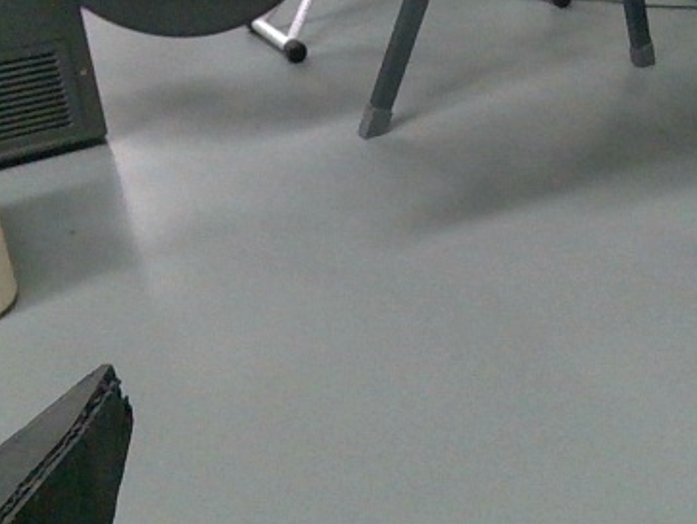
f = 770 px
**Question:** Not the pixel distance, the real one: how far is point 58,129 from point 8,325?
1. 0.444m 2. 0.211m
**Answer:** 1. 0.444m

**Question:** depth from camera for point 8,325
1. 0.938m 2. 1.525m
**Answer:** 1. 0.938m

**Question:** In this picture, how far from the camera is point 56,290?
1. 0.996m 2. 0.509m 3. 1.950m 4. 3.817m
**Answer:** 1. 0.996m

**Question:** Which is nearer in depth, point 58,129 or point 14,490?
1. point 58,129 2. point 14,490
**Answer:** 2. point 14,490

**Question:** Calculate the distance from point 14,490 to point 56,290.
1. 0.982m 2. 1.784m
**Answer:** 1. 0.982m

